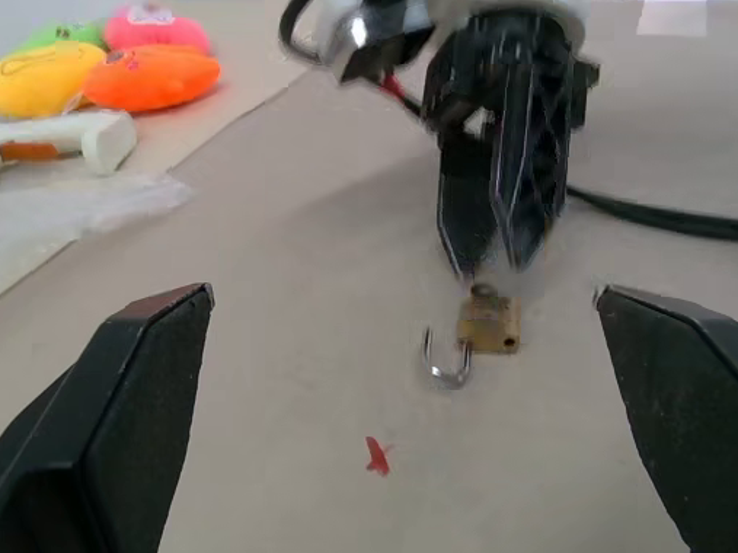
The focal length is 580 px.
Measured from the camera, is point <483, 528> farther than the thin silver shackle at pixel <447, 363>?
no
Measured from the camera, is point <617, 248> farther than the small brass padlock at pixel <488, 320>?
yes
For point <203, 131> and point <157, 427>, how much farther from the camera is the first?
351 millimeters
